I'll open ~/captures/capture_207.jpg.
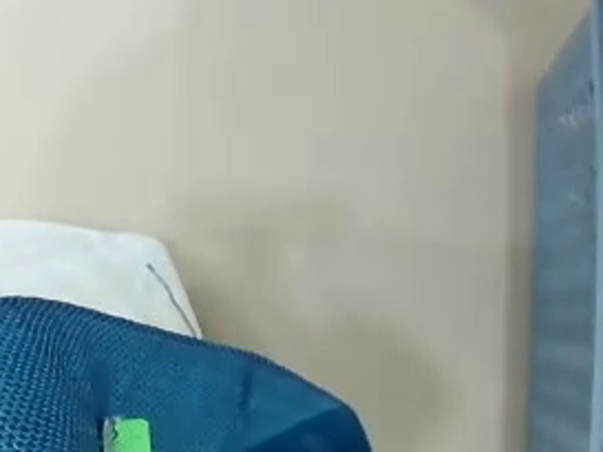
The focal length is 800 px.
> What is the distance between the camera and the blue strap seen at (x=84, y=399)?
Approximately 137 millimeters.
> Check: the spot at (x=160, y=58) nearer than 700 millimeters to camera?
yes
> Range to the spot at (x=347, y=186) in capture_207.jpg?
It's roughly 335 millimeters from the lens.
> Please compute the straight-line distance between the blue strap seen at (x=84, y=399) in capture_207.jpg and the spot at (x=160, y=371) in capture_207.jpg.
19 millimeters
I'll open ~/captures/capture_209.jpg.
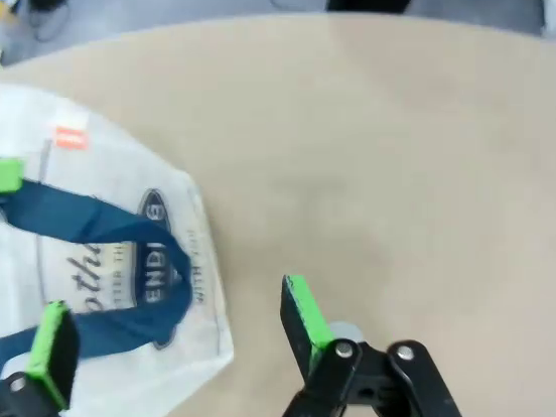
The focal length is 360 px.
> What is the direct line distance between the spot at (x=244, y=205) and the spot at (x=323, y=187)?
Best guess: 104 millimeters.
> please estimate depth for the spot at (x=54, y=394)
I'd say 90 millimeters.
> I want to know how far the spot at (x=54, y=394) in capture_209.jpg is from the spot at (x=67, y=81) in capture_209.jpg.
Around 629 millimeters, point to point.
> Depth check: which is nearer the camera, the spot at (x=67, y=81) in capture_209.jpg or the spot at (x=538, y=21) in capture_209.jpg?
Should be the spot at (x=67, y=81) in capture_209.jpg.
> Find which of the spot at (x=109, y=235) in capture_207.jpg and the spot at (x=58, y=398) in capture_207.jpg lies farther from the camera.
The spot at (x=109, y=235) in capture_207.jpg.
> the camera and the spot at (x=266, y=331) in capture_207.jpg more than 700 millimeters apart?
no
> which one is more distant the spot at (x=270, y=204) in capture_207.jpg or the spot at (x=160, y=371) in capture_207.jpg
The farther one is the spot at (x=270, y=204) in capture_207.jpg.
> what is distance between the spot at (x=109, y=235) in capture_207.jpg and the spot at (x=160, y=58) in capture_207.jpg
79 millimeters
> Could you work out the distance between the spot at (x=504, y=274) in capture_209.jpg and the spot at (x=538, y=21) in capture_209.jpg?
Close to 1411 millimeters.
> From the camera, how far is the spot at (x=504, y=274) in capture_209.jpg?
Estimated at 396 millimeters.
